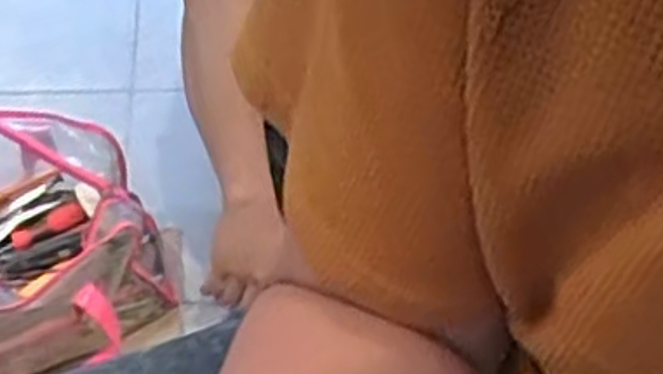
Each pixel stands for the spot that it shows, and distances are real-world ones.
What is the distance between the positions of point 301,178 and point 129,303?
0.861m

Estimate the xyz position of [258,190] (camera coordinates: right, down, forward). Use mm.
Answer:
(-81, 4, 1106)

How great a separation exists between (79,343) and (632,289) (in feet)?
3.113

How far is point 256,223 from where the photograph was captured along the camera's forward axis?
3.647ft

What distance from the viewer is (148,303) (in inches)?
47.43

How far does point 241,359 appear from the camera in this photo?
1.162ft

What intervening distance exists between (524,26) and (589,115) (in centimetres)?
2.8

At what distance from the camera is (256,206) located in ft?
3.642

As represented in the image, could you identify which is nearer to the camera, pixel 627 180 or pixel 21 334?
pixel 627 180

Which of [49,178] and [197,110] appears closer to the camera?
[197,110]

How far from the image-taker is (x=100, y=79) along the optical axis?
1.499 m

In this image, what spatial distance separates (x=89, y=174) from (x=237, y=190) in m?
0.174

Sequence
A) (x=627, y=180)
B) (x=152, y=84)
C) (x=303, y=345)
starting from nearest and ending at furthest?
(x=627, y=180) < (x=303, y=345) < (x=152, y=84)

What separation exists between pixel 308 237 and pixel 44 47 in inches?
49.06

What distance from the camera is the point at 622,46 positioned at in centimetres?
24.3

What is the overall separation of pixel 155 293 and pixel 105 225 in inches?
4.85

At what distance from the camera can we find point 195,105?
108.7 centimetres

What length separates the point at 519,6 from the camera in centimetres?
24.7

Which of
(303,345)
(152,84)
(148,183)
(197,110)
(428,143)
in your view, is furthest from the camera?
(152,84)

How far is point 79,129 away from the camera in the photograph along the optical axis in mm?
1135

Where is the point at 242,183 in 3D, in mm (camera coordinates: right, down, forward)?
(-98, -4, 1099)

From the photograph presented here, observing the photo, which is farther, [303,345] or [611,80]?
[303,345]

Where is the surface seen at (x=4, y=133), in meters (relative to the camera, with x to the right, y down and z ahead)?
(-0.381, -0.063, 1.152)
